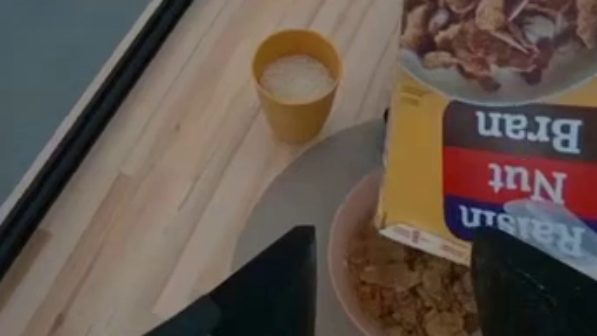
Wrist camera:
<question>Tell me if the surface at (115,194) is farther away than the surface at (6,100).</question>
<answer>no</answer>
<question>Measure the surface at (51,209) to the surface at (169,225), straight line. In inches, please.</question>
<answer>4.3 inches</answer>
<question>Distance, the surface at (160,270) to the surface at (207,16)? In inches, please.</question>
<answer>11.4 inches</answer>
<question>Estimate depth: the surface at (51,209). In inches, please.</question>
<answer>21.3 inches</answer>
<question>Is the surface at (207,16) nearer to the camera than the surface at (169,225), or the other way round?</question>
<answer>the surface at (169,225)</answer>
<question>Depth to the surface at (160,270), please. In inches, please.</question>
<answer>20.4 inches</answer>
